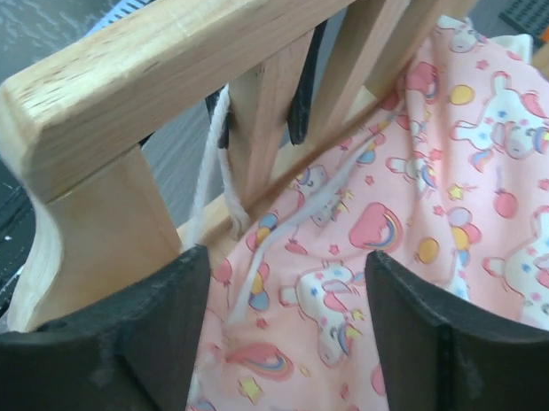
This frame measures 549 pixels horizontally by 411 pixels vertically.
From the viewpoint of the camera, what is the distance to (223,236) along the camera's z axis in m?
0.262

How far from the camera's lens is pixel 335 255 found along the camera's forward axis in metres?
0.238

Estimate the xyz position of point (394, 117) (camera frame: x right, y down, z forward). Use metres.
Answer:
(0.091, -0.067, 0.288)

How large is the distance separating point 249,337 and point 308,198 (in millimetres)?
104

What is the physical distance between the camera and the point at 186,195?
1.301 feet

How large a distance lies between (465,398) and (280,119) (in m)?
0.147

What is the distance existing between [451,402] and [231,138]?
15.3 cm

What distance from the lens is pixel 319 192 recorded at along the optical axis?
0.271m

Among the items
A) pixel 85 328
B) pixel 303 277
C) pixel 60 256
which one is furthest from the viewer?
pixel 303 277

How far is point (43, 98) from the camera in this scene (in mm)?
88

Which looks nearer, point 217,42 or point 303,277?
point 217,42

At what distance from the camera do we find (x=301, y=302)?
21.2 cm

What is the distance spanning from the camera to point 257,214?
269mm

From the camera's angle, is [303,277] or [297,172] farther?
[297,172]

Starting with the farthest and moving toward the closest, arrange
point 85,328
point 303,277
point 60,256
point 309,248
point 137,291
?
point 309,248 → point 303,277 → point 60,256 → point 137,291 → point 85,328

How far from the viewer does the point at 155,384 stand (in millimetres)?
94

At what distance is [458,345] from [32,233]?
39.6cm

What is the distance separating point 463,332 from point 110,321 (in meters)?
0.070

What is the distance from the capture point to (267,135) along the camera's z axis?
0.190 metres

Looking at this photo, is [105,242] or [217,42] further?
[105,242]

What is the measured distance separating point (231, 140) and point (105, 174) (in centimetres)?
8.9

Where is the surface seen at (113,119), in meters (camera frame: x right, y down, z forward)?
(-0.040, -0.022, 0.098)

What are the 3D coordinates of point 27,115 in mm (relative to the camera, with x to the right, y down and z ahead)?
(-54, -20, 86)
